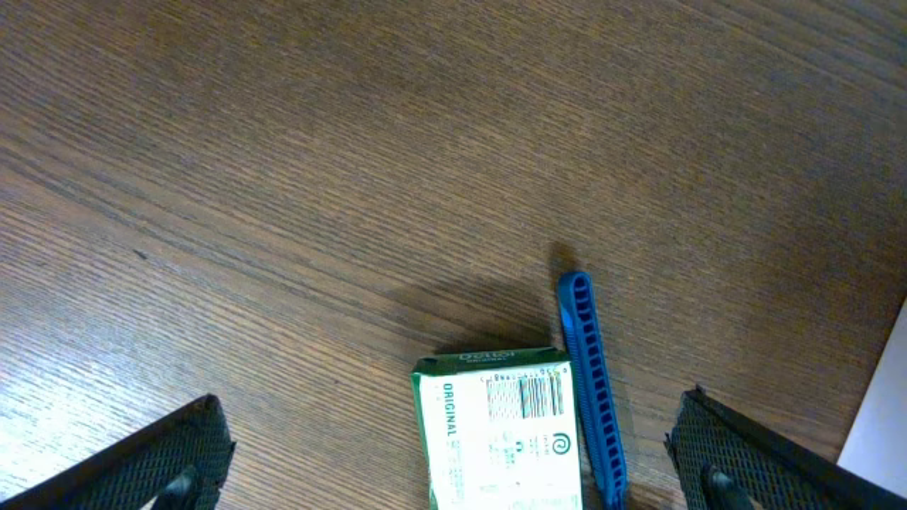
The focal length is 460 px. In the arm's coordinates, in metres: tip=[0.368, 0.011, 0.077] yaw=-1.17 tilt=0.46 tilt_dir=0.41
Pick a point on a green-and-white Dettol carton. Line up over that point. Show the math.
Green-and-white Dettol carton: pixel (496, 410)
Spot straight below the gripper: (453, 341)
Error right in the image ≈ 0.015 m
Error up in the image ≈ -0.017 m
Image right, in the arm's axes = (cos(yaw), sin(yaw)) = (cos(-1.17), sin(-1.17)) = (0.390, -0.921)
Image up, in the arm's axes = (-sin(yaw), cos(yaw)) = (0.921, 0.390)
Move = error right × image right + error up × image up = 0.015 × (0.390, -0.921) + (-0.017) × (0.921, 0.390) = (-0.010, -0.020) m
New position = tip + move = (0.368, 0.011) + (-0.010, -0.020) = (0.358, -0.009) m
Length of the move = √((-0.010)² + (-0.020)²) = 0.022 m
Lined up before moving (within 0.02 m)? 0.022 ≥ 0.02, so no
